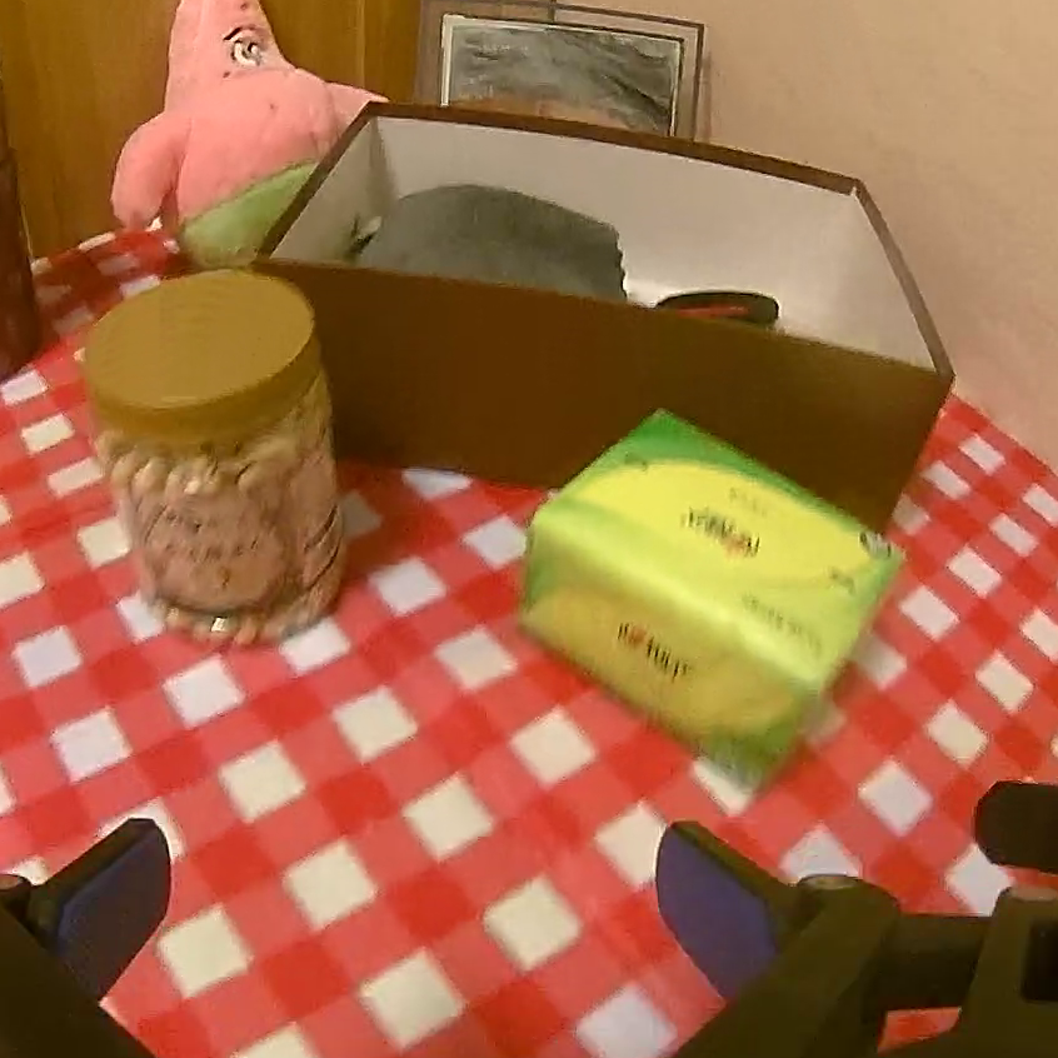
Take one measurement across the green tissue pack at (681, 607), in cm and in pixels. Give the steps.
Physical span ≈ 11.5 cm
Edge pixels: (624, 699), (768, 469)
Span in the image = √((768 - 624)² + (699 - 469)²) = 271 px
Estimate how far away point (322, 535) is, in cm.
39.8
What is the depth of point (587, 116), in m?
0.639
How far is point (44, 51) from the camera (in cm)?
54.4
